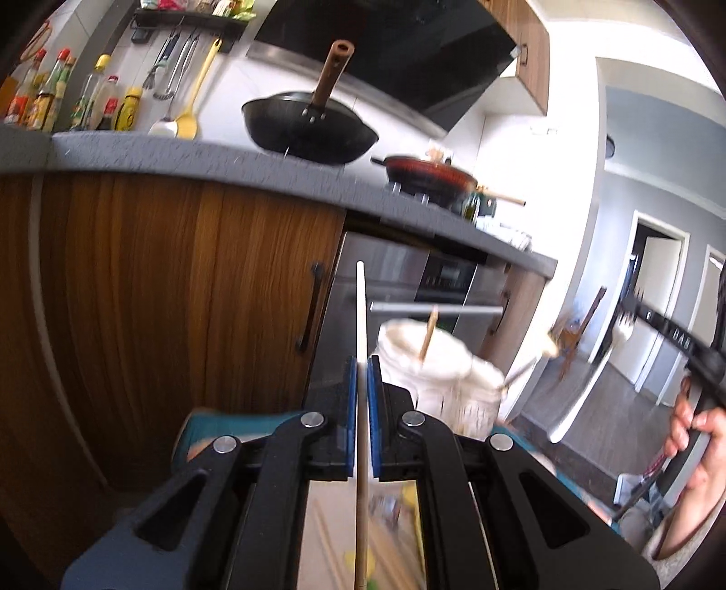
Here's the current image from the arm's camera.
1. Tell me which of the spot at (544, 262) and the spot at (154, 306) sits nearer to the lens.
The spot at (154, 306)
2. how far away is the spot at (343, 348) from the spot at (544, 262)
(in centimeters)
~88 centimeters
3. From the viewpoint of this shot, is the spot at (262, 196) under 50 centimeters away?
Yes
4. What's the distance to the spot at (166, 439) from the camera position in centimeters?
~37 centimeters
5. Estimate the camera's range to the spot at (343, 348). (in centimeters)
~51 centimeters
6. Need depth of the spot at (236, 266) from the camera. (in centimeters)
~35 centimeters
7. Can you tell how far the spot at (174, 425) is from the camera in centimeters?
~37 centimeters
